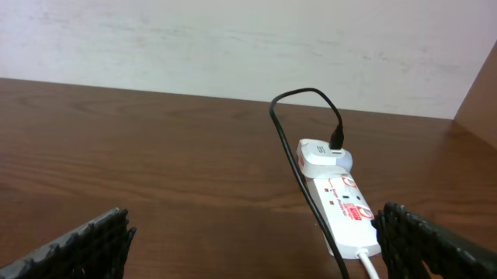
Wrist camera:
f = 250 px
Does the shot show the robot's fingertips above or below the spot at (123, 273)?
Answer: Above
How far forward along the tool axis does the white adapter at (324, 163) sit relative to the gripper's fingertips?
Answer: Around 0.226m
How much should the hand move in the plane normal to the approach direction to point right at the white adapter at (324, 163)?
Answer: Right 0.105m, then down 0.102m
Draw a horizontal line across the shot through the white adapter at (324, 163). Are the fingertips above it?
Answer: No
